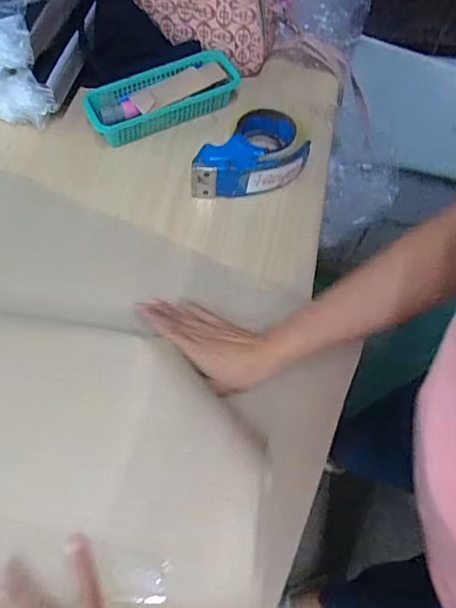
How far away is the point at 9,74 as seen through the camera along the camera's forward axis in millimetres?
610

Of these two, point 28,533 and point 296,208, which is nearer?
point 28,533

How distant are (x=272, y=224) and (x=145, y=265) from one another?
9.02 inches

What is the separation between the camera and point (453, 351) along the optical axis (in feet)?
1.02

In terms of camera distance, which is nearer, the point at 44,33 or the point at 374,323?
the point at 374,323

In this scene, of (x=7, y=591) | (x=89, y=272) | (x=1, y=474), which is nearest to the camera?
(x=7, y=591)

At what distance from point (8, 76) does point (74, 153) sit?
135mm

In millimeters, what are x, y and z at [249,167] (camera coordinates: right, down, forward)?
(24, -179, 617)

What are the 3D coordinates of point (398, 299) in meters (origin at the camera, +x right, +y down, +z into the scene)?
(0.155, -0.005, 0.470)

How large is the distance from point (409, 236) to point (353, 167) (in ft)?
1.39

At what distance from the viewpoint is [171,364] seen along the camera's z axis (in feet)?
1.66

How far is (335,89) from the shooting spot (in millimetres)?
817

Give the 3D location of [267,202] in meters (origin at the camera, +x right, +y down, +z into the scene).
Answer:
(0.056, -0.158, 0.739)

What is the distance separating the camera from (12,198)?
617 millimetres

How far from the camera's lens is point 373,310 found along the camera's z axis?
483 millimetres

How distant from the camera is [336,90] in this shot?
0.82m

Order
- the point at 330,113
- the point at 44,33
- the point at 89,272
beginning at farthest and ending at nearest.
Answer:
the point at 330,113
the point at 44,33
the point at 89,272

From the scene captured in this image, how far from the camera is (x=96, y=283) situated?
0.59 meters

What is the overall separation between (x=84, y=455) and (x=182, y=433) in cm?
9.9

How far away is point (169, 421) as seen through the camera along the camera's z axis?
0.48m

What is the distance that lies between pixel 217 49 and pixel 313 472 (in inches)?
24.57

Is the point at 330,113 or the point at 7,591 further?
the point at 330,113

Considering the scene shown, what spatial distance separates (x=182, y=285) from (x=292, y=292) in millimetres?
137
